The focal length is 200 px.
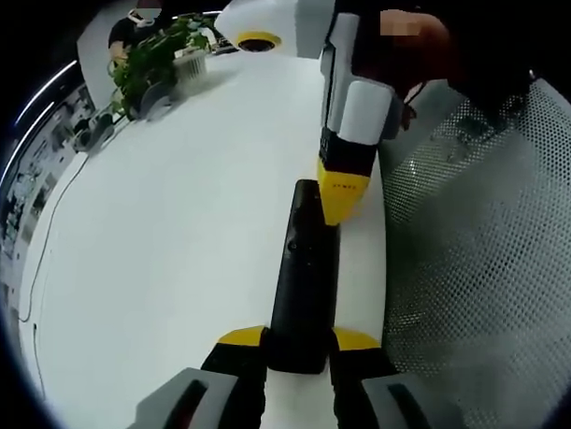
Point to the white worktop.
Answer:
(178, 214)

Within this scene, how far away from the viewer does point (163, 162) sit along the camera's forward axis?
0.240 m

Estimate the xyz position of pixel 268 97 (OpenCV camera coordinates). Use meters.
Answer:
(-0.035, -0.222, 0.326)

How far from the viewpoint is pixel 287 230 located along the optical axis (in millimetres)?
148

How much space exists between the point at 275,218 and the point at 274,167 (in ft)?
0.210

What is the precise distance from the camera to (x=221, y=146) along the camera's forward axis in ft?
0.785

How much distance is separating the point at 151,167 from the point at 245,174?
162 mm

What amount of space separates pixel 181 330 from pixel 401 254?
184mm

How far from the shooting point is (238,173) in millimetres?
205

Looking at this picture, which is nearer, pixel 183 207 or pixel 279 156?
pixel 183 207

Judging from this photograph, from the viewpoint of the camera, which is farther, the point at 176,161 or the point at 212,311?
the point at 176,161

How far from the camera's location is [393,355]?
0.096 m

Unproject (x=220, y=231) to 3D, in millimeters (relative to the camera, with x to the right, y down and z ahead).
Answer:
(-57, 14, 165)

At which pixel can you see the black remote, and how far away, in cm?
[305, 270], 12.7 cm

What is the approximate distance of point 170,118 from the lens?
34.0 centimetres

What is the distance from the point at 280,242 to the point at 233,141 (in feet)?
0.531

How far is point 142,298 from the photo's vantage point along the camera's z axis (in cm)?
13.2

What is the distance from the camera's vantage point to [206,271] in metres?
0.145

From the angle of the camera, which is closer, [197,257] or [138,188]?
[197,257]
